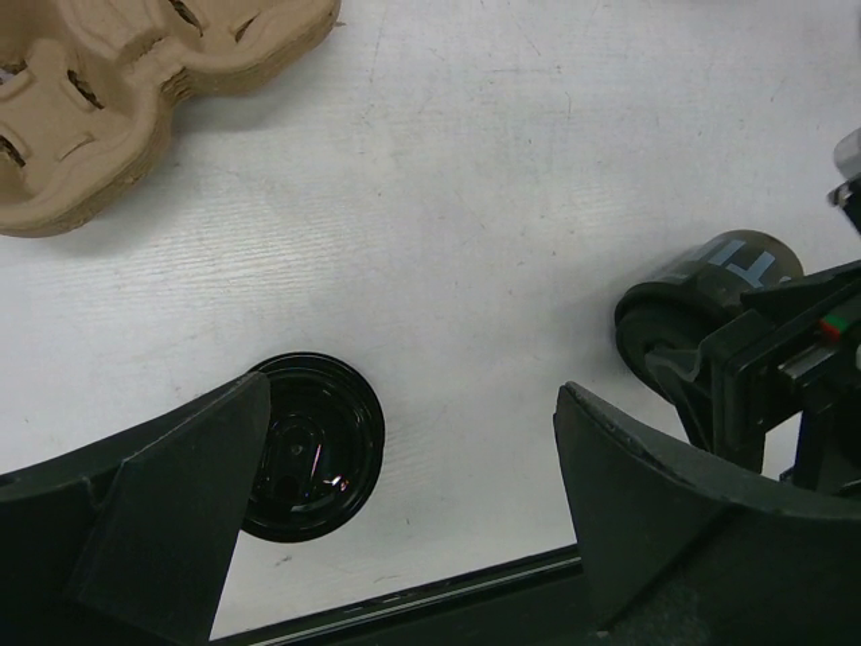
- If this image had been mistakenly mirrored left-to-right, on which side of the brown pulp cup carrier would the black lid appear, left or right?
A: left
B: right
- A
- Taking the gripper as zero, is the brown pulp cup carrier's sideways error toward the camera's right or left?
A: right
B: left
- B
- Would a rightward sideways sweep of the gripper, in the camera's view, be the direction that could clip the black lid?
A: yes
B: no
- B
